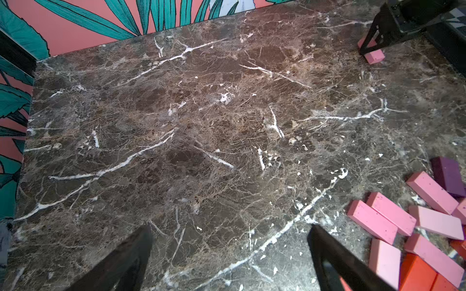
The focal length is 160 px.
The crosswise light pink block at pixel (386, 255) sideways from the fingers: how far (mm)?
right by 224mm

How far is it, along the gripper's heading, from the fingertips to the crosswise light pink block at pixel (386, 255) (mm)?
roughly 76mm

In the gripper's camera frame: up or down to point at the crosswise light pink block at pixel (386, 255)?
down

